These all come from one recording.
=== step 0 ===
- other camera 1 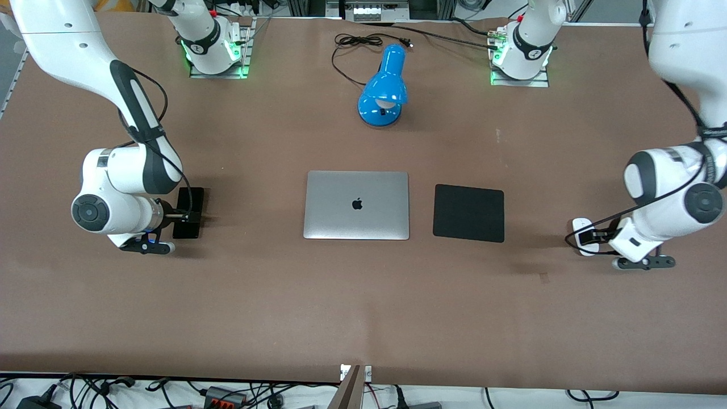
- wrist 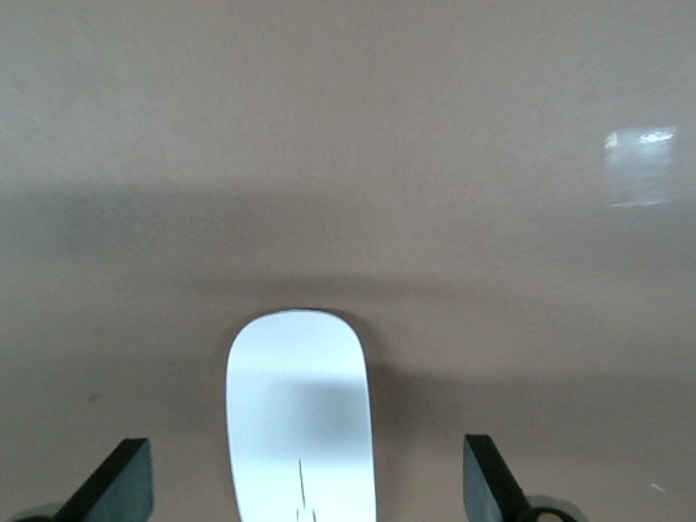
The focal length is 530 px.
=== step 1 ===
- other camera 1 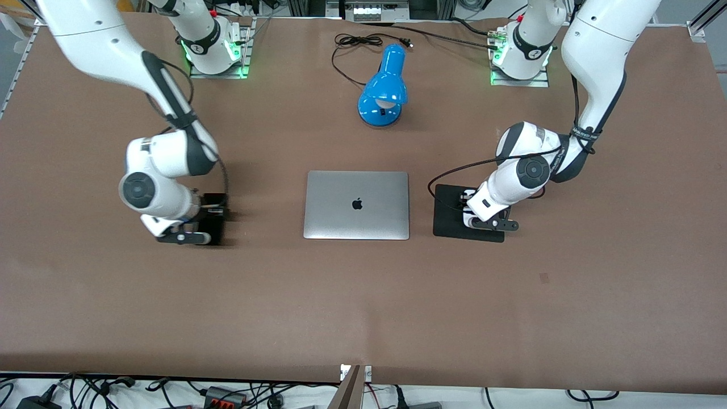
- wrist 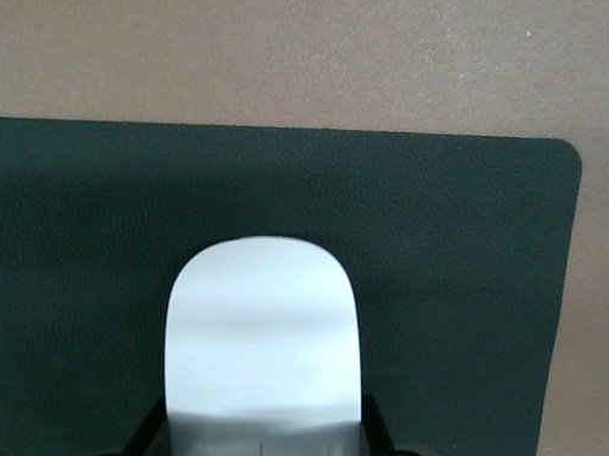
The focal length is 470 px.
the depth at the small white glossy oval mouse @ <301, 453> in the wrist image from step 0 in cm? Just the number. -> 23.3
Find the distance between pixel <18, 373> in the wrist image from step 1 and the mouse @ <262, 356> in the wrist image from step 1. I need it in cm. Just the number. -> 8.5
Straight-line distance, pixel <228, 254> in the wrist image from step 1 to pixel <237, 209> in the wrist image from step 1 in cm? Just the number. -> 1.5
